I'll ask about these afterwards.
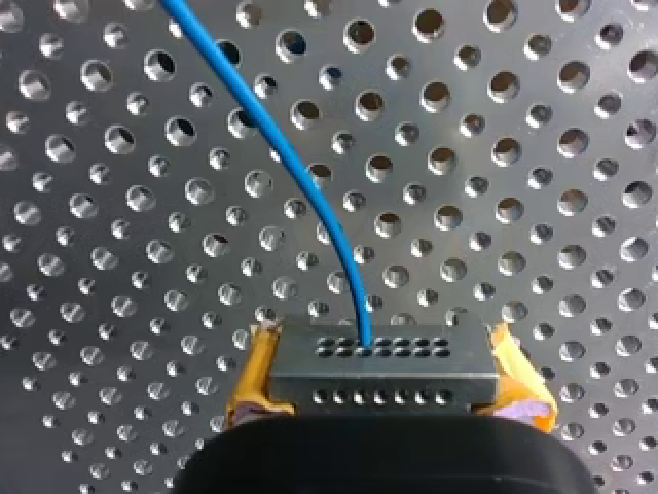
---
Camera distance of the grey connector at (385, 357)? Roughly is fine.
4 inches

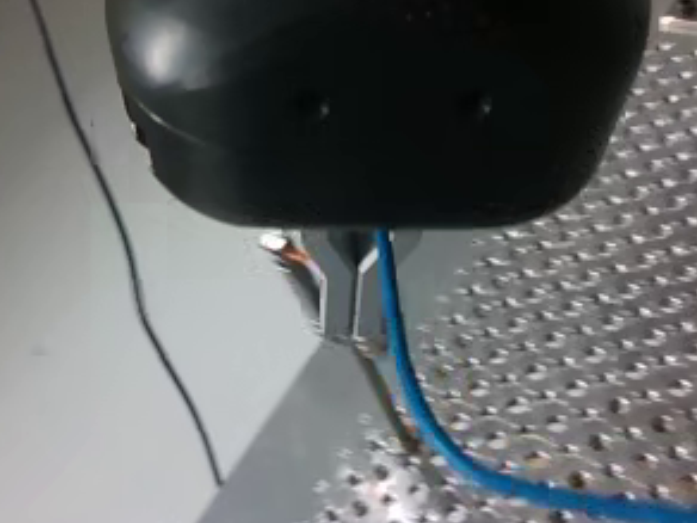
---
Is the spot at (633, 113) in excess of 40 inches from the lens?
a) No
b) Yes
a)

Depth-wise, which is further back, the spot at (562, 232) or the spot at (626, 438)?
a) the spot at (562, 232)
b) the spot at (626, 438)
a)

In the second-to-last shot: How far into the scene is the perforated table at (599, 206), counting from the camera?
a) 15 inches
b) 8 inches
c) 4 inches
b)

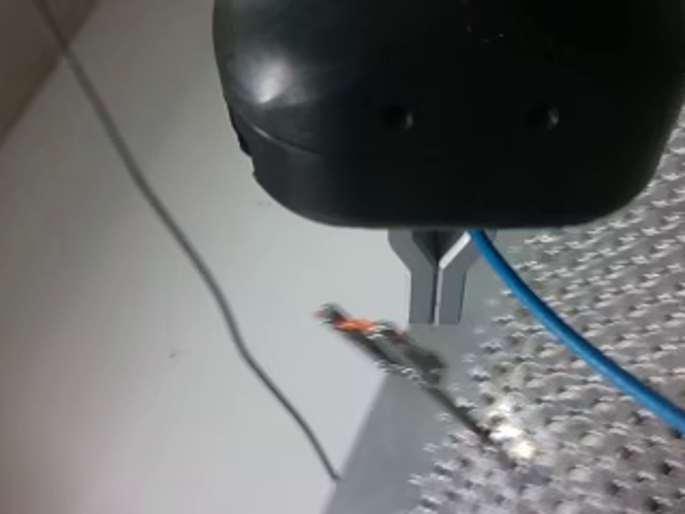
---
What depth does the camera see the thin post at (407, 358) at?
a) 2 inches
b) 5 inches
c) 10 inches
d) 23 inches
c)

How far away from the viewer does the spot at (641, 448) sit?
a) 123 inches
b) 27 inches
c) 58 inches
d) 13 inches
d)

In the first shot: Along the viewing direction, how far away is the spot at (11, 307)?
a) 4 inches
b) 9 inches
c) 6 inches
b)

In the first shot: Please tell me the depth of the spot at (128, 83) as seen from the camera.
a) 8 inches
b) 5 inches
a)

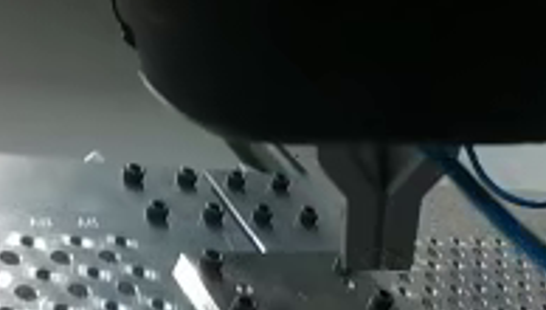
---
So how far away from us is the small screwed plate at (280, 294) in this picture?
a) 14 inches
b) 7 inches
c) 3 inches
a)

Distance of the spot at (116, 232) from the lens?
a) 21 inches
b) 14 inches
b)

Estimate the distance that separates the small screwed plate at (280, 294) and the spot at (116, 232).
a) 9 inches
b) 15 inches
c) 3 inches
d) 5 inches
c)

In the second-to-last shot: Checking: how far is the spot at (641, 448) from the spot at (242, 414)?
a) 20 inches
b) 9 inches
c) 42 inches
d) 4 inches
c)

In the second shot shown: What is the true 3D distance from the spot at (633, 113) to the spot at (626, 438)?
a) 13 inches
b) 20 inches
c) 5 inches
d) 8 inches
d)

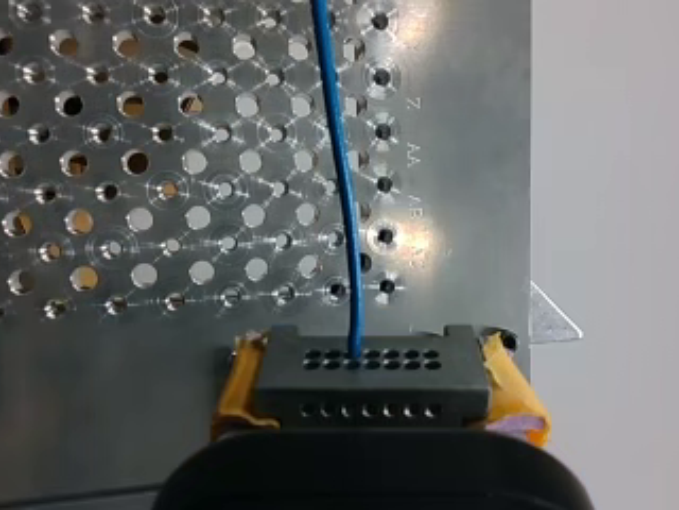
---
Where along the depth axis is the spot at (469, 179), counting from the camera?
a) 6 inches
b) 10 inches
b)

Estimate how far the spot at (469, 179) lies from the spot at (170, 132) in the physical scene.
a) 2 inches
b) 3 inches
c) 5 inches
c)

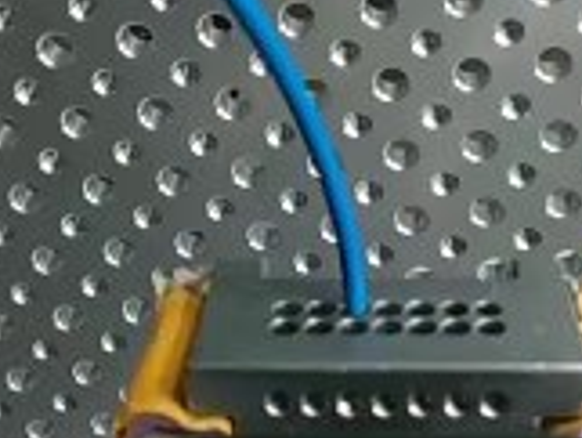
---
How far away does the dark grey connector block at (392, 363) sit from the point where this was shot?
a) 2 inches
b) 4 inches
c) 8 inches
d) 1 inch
b)

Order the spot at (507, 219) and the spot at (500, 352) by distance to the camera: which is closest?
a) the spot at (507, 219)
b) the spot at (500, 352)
b)

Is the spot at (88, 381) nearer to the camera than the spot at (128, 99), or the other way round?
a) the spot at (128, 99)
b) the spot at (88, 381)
a)

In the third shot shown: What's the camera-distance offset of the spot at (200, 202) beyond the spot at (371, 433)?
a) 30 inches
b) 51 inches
b)

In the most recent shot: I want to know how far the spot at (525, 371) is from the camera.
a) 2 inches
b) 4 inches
b)

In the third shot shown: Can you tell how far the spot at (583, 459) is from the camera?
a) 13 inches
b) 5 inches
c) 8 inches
a)

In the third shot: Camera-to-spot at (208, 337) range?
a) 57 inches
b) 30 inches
a)

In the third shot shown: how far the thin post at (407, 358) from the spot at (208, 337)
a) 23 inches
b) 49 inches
b)

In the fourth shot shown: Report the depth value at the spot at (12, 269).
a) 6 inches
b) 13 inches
b)

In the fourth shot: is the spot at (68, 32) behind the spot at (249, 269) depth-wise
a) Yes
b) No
a)

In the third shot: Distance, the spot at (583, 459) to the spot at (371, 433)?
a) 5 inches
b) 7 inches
a)

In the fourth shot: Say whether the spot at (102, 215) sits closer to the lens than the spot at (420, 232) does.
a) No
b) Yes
b)

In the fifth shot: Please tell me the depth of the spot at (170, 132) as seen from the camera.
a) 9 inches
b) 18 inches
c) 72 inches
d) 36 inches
a)

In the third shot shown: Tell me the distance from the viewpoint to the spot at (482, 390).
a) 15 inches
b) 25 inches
a)

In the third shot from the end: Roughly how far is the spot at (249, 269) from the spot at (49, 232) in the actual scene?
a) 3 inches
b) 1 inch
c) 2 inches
a)

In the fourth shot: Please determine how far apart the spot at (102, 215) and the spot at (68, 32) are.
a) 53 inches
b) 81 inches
b)

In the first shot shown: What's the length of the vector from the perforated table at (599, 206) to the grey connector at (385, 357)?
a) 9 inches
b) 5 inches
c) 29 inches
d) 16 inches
b)

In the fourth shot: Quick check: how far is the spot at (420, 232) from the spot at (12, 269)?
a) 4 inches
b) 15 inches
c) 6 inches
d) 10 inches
d)

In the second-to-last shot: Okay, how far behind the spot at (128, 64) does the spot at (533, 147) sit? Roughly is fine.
2 inches

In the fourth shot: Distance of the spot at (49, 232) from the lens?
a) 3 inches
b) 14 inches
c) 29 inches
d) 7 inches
b)

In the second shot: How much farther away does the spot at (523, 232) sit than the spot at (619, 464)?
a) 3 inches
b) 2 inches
a)

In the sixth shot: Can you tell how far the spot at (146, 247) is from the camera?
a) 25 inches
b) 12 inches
b)

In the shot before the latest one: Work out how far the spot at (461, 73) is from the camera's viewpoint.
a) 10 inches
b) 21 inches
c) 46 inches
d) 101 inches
a)

